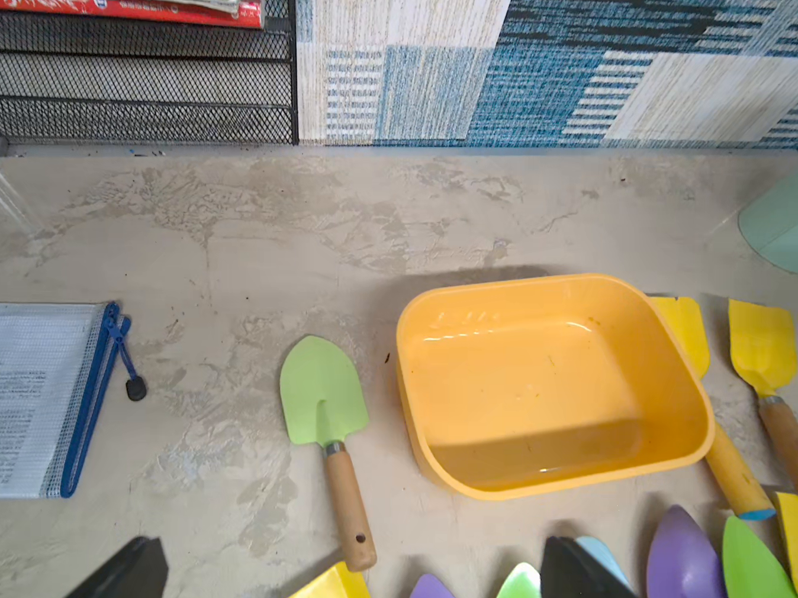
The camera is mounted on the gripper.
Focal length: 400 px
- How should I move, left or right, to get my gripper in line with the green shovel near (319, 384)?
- left
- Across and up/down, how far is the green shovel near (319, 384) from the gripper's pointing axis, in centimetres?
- left by 3.0 centimetres, down by 11.4 centimetres
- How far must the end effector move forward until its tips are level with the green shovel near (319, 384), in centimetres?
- 23.7 centimetres
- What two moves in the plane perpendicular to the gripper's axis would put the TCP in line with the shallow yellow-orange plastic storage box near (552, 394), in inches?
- right by 7.4 inches, down by 5.2 inches
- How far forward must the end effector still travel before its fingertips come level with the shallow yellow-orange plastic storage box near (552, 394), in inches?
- 9.7 inches
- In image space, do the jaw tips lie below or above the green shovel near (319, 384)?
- below
